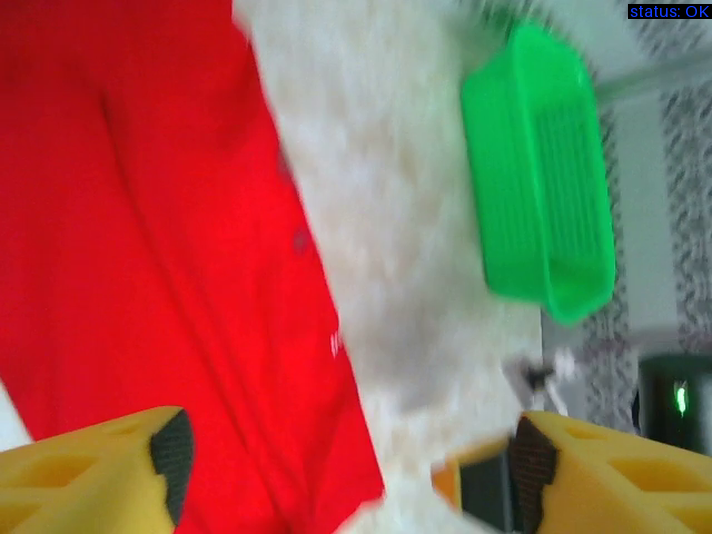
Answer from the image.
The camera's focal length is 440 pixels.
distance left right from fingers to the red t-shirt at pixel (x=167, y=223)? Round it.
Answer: Left by 12cm
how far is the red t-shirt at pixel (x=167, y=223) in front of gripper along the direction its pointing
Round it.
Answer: 20cm
